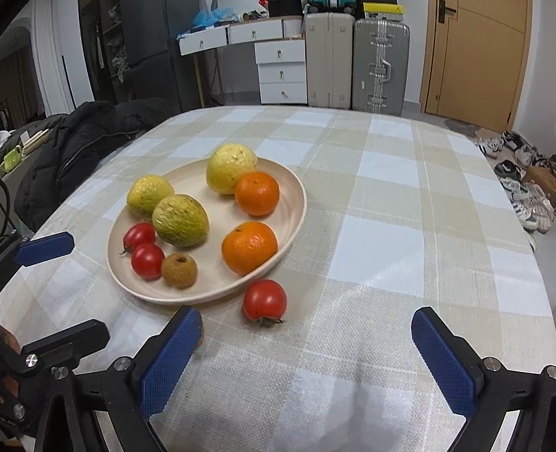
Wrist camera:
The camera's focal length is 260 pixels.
- How far is the point at 355,33 away from the cream plate @ 291,196 in metres?
- It's about 1.826 m.
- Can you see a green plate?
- nope
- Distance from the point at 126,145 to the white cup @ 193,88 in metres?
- This photo doesn't show any white cup.
- For the log: distance between the point at 492,263 and the brown longan @ 179,270 in metres?
- Estimated: 0.312 m.
